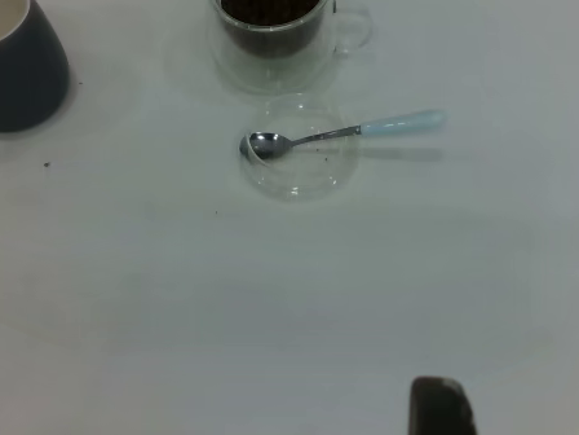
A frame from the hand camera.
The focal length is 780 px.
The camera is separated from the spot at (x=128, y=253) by 53 centimeters.
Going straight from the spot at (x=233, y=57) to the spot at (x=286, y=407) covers 27 centimeters.
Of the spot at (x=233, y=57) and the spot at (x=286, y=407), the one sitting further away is the spot at (x=233, y=57).
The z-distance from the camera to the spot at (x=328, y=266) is 52 centimeters.
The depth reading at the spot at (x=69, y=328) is 51 centimeters.
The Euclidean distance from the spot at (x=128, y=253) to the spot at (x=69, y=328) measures 6 centimeters.
